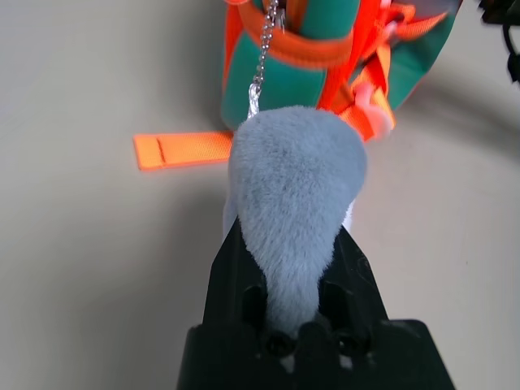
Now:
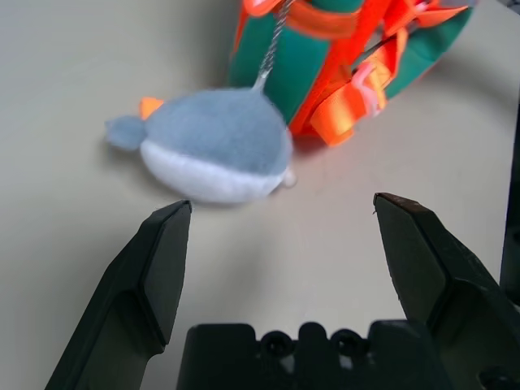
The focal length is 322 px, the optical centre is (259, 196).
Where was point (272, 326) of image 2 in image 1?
hidden
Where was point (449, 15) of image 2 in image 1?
moved
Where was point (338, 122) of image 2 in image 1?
hidden
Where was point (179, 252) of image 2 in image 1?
on the gripper
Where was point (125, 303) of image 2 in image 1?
on the gripper
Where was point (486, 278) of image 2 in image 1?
on the gripper
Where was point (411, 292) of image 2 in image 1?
on the gripper
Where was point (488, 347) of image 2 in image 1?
on the gripper
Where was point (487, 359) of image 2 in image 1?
on the gripper
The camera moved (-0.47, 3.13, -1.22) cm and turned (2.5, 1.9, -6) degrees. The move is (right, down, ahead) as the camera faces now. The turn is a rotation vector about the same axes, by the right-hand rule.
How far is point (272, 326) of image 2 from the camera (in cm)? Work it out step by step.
In image 1: hidden, so can't triangulate
Depth: about 18.1 cm
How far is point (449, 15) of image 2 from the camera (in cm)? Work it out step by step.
In image 1: it moved, so can't triangulate
Depth: about 20.7 cm
